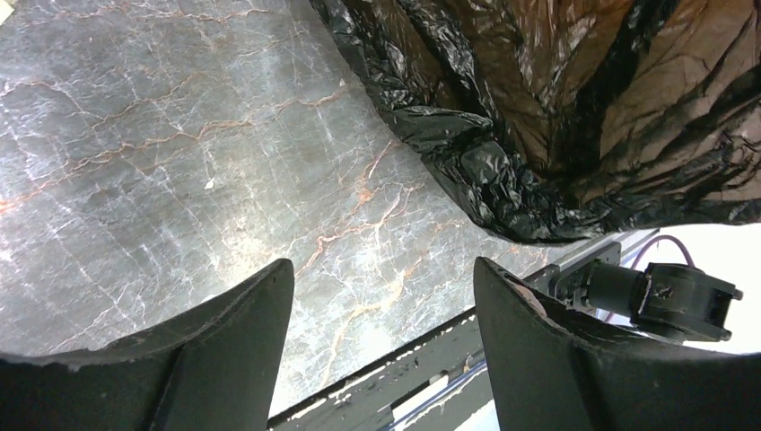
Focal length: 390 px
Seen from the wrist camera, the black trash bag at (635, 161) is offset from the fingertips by 4.7 in right.
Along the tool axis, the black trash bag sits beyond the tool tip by 2.1 in.
